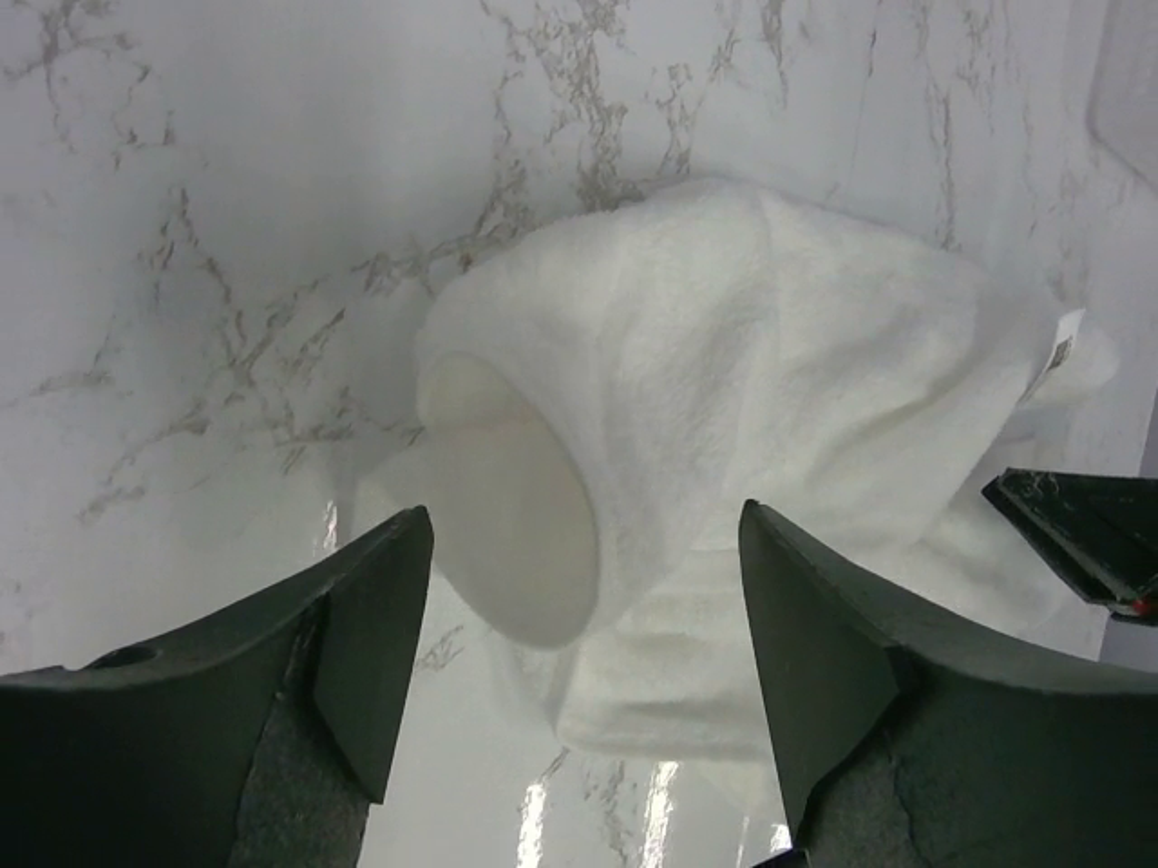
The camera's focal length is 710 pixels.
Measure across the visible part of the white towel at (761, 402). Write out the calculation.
True span ~ 26.4 cm
Edge pixels: (647, 755), (824, 210)
Span in the image = sqrt((824 - 647)**2 + (755 - 210)**2) = 573 px
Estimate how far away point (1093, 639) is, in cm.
67.2
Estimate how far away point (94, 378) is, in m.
0.187
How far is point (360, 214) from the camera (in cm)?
22.1
